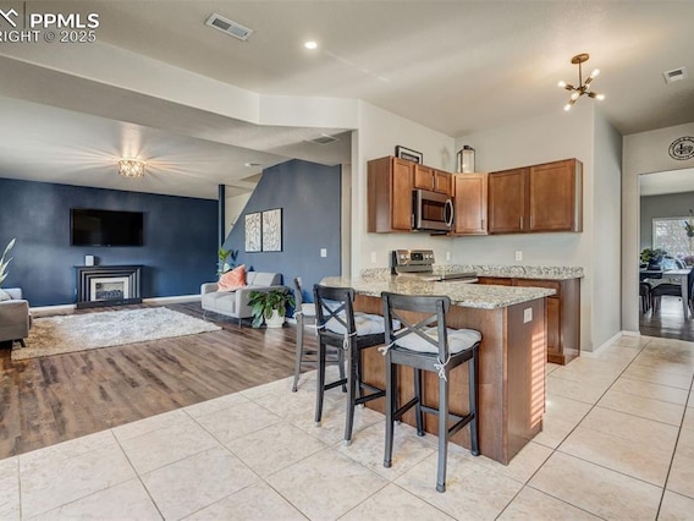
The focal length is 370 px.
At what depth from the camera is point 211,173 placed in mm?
7101

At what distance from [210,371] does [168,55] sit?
9.38ft

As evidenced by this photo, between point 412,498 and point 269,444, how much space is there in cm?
93

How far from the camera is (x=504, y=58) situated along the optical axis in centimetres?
310

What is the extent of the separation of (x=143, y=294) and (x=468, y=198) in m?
7.84

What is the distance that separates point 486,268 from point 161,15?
435 cm

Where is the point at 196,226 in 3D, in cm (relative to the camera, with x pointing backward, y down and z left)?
(-985, -89, 401)

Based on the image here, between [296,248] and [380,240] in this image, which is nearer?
[380,240]

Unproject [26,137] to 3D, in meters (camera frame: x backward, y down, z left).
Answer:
(-4.83, -1.62, 4.23)

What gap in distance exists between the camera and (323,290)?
8.22ft

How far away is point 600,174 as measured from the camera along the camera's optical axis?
4424 mm

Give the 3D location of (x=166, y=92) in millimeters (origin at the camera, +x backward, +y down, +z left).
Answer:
(-3074, -1397, 1499)

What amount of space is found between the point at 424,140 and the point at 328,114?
1465 millimetres

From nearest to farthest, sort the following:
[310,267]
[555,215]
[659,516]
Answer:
[659,516]
[555,215]
[310,267]

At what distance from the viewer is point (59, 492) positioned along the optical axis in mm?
1828

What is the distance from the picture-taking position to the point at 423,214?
4176 millimetres

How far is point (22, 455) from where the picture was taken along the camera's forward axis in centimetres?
215

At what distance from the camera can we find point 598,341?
4403 mm

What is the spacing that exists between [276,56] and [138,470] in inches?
119

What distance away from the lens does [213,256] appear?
33.3ft

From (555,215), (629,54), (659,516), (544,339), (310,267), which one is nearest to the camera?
(659,516)

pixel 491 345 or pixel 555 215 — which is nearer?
pixel 491 345

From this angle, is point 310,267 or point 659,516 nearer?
point 659,516
